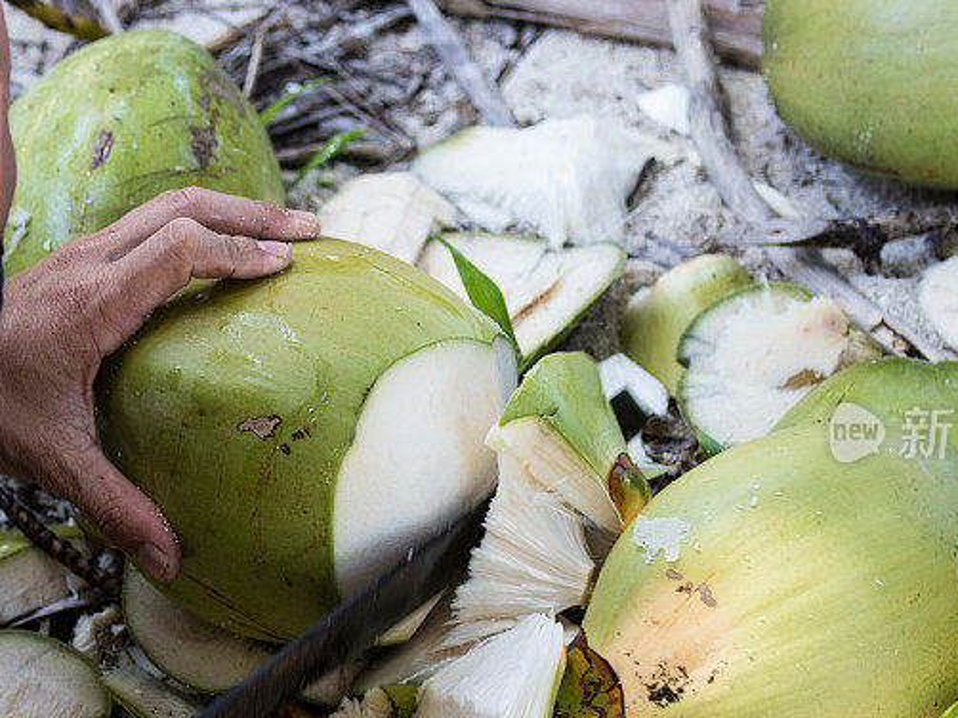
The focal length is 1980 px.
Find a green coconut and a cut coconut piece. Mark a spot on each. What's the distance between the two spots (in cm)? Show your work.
Green coconut: at (785, 621), depth ≈ 85.9 cm
Cut coconut piece: at (542, 176), depth ≈ 126.3 cm
Gap across the image ≈ 26.3 cm
Depth gap = 126.3 − 85.9 = 40.4 cm
Total distance = √(gap across the image² + depth gap²) = √(26.3² + 40.4²) = 48.2 cm
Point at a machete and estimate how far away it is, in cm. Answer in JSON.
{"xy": [310, 659], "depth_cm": 88.8}
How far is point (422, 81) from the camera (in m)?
1.46
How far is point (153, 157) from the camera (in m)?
1.10
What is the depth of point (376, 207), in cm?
122.8
